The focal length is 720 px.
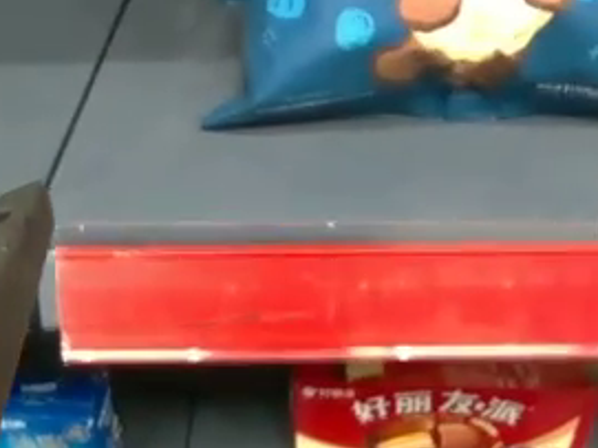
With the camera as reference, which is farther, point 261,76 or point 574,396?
point 574,396

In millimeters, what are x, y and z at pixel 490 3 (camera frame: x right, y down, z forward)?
(75, -86, 280)

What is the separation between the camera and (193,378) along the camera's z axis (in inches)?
28.14

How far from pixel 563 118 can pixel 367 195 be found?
4.29 inches

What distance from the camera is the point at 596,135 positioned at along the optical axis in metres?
0.308

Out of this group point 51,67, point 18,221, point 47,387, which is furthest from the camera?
point 47,387

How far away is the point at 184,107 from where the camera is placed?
32.7 centimetres

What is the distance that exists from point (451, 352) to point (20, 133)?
20.0 cm

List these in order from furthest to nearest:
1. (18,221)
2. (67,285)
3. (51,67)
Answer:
(51,67)
(67,285)
(18,221)

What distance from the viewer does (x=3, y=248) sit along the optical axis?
0.343 ft

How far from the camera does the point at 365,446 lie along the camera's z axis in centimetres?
63.6

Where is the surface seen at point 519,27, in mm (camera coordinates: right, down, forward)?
(86, -77, 282)

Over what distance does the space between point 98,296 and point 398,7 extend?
159mm

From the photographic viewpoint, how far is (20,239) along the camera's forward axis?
110 millimetres

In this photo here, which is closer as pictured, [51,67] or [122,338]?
[122,338]

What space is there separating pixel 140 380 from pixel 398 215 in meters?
0.515

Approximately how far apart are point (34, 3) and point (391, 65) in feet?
0.794

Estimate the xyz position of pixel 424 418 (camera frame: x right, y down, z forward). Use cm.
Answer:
(10.7, 16.6, 61.2)

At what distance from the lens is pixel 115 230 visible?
0.257 meters

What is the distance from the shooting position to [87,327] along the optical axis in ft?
0.844

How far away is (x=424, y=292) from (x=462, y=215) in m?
0.031

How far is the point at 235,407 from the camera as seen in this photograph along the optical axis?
697mm

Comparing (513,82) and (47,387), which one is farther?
(47,387)
